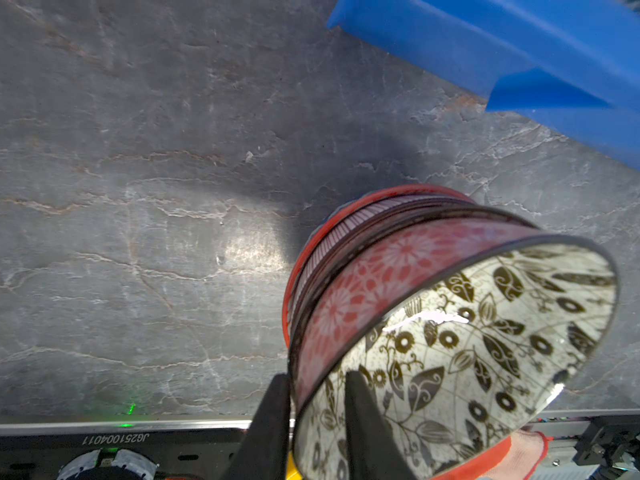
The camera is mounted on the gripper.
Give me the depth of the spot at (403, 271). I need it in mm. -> About 73 millimeters from the camera.
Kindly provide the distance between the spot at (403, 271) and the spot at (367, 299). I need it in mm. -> Roughly 12 millimeters in a straight line.
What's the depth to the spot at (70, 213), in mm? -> 146 millimeters or so.
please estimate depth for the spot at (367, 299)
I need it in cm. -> Roughly 7.3 centimeters from the viewpoint.
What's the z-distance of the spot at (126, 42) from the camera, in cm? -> Depth: 12.5 centimeters.
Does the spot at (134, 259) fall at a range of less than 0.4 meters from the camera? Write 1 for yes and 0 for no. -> 1
